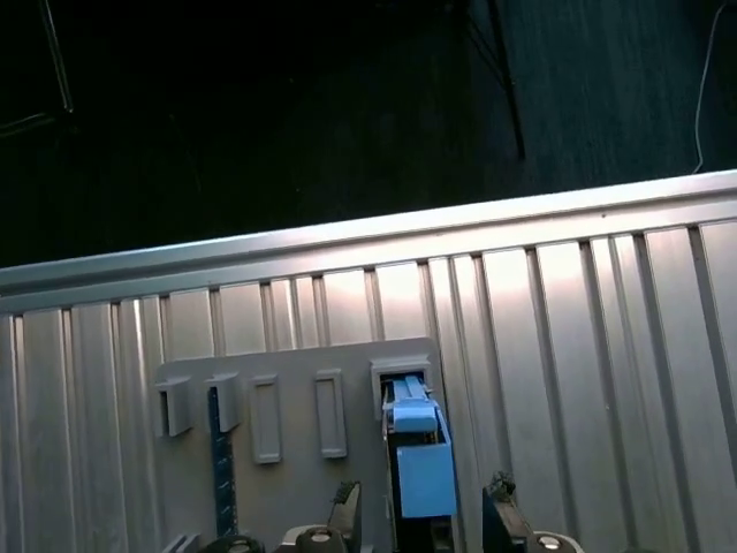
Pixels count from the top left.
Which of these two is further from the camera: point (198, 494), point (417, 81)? Point (417, 81).
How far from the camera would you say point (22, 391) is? 0.338 metres.
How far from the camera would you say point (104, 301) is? 0.342 metres.
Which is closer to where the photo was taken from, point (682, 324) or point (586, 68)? Point (682, 324).
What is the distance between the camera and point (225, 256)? 0.338 metres.
